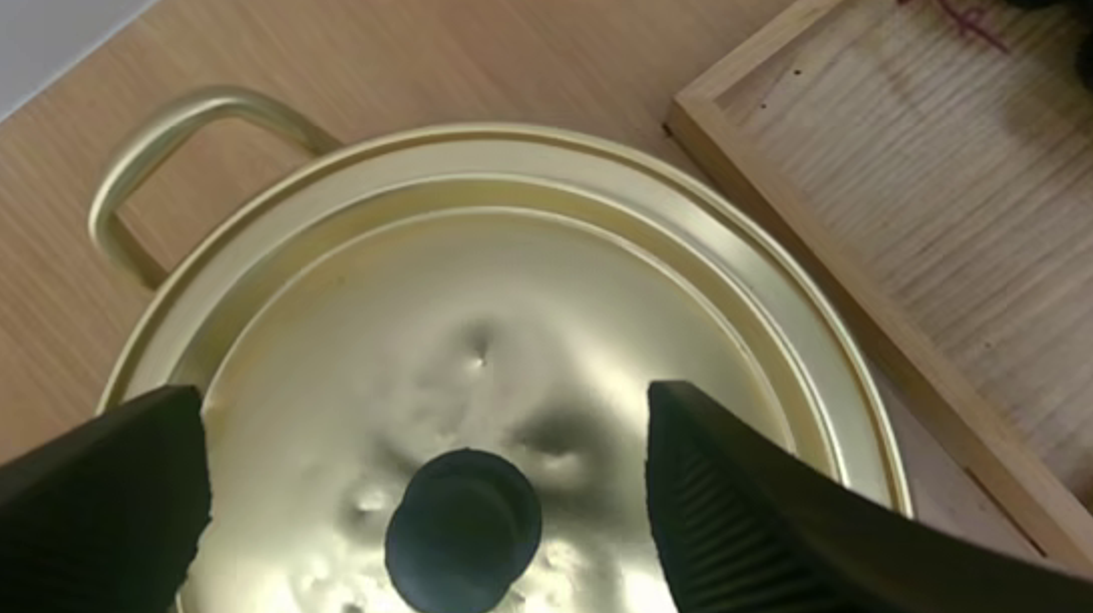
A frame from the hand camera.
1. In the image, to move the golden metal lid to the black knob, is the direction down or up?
Down
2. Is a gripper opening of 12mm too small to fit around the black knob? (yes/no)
Yes
